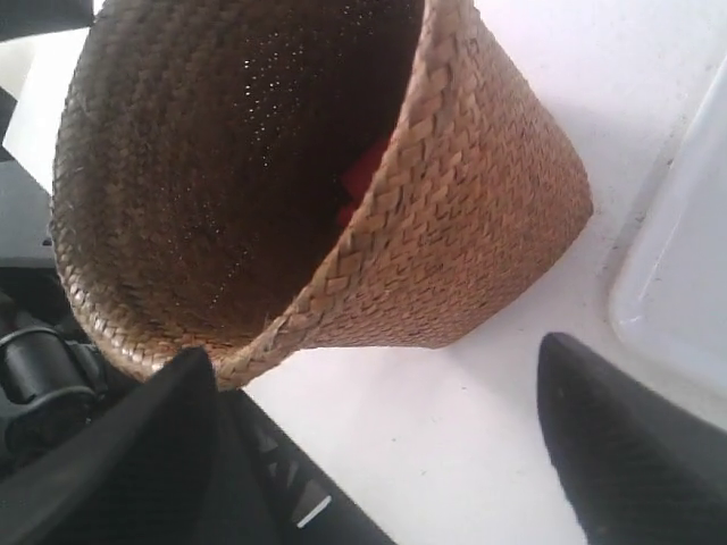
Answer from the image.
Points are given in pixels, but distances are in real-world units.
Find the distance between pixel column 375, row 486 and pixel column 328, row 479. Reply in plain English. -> The real-world distance between pixel column 375, row 486 and pixel column 328, row 479 is approximately 4 cm.
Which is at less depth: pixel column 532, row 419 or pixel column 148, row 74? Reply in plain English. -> Between pixel column 532, row 419 and pixel column 148, row 74, the one closer to the camera is pixel column 148, row 74.
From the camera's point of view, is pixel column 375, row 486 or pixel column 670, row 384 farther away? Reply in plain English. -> Comparing pixel column 375, row 486 and pixel column 670, row 384, the more distant object is pixel column 375, row 486.
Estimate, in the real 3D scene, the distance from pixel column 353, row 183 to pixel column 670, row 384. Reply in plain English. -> Straight-line distance, pixel column 353, row 183 to pixel column 670, row 384: 25 cm.
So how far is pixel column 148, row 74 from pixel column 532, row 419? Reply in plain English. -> Taking depth into account, pixel column 148, row 74 and pixel column 532, row 419 are 32 cm apart.
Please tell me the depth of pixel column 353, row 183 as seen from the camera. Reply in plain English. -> The picture puts pixel column 353, row 183 at a depth of 43 cm.
